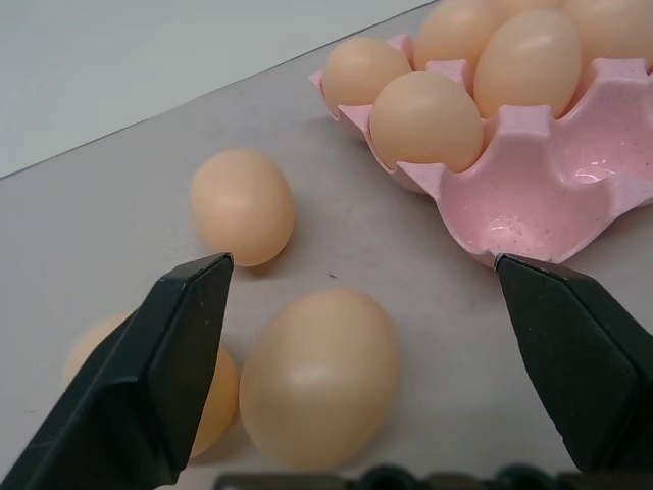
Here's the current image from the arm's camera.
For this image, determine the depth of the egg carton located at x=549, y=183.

0.139 m

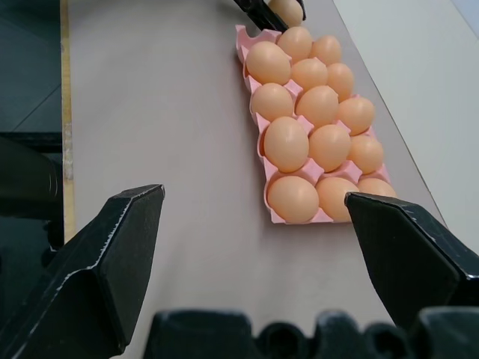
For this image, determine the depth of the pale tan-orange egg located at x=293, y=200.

0.229 m

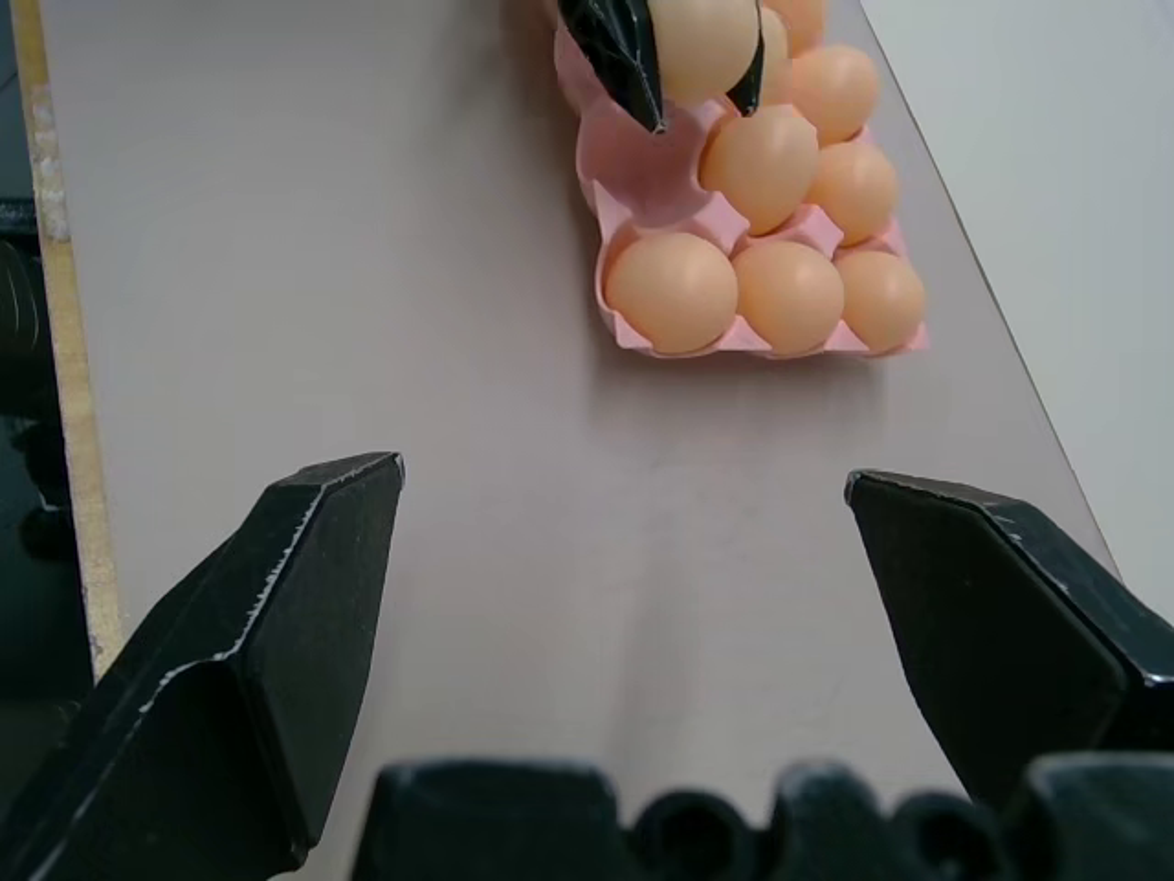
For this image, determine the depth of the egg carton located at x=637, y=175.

0.244 m

